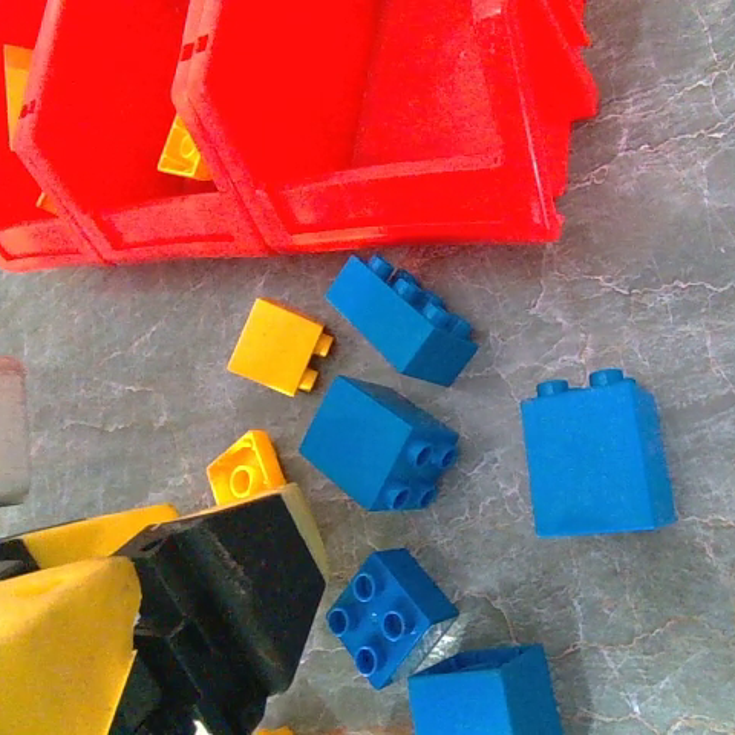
- Hey, can you tell me if the four-stud blue brick at 389,611 is narrower than 23 mm?
- No.
- Relative to the photo, should the four-stud blue brick at 389,611 be pushed down or up so it arrives at the red bins at 328,124?
- Up.
